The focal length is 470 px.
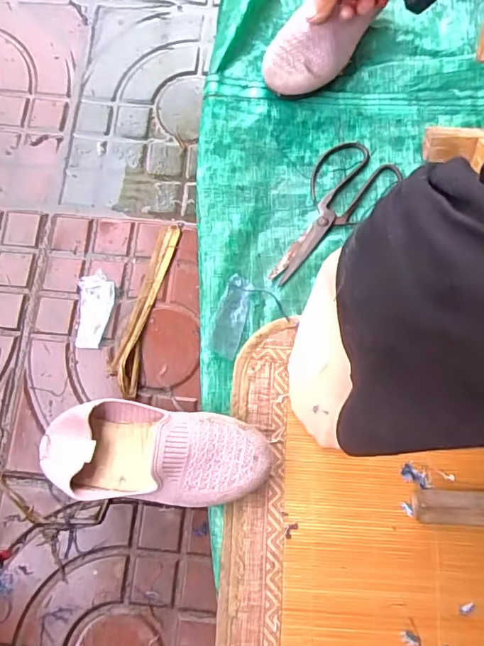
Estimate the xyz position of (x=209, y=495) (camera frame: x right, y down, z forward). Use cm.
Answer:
(-3.1, 16.0, 44.1)

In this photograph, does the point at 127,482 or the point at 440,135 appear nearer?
the point at 127,482

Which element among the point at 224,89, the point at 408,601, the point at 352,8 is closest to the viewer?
the point at 408,601

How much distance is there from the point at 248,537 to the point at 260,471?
73 millimetres

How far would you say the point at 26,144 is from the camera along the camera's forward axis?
0.583 meters

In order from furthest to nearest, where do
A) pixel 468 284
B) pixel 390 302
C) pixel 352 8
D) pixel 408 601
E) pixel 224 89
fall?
1. pixel 224 89
2. pixel 352 8
3. pixel 408 601
4. pixel 390 302
5. pixel 468 284

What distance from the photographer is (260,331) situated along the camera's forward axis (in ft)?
1.692

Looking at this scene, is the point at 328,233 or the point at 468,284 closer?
the point at 468,284

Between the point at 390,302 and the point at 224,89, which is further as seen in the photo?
the point at 224,89

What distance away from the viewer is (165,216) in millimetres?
560

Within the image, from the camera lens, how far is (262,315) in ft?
1.729

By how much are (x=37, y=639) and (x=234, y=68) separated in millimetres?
651

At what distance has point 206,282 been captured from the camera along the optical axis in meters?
0.521

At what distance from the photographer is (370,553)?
1.495 feet

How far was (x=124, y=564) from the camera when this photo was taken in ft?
1.539

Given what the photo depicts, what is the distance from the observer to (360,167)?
0.571 metres

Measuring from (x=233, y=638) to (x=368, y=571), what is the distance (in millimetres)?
140

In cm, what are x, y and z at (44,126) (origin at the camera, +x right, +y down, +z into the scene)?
(-24.6, -24.5, 58.9)

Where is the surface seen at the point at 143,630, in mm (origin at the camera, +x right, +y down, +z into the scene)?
(-94, 294, 451)

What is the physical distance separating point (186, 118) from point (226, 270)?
0.698 feet

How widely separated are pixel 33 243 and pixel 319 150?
1.181 feet

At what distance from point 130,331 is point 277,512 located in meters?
0.240

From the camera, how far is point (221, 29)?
590 millimetres
